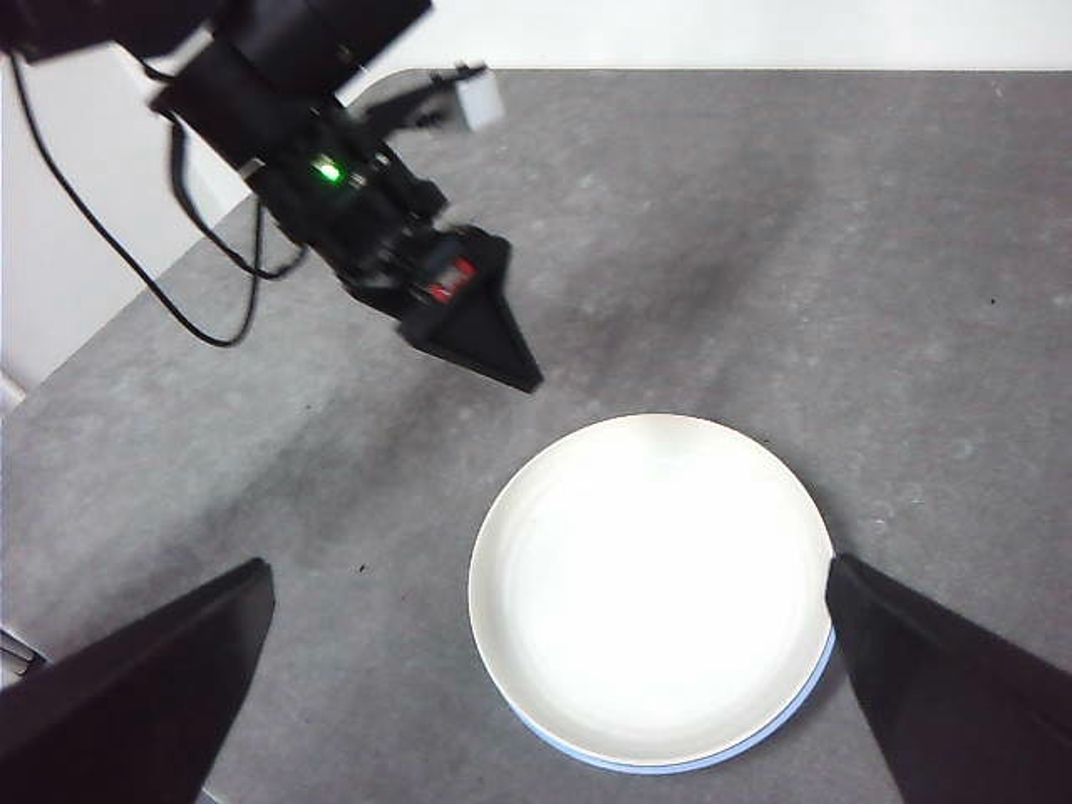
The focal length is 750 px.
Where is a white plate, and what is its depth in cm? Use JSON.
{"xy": [654, 556], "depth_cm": 44.7}
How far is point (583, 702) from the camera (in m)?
0.403
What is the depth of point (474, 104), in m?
0.364
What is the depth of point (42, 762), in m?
0.075
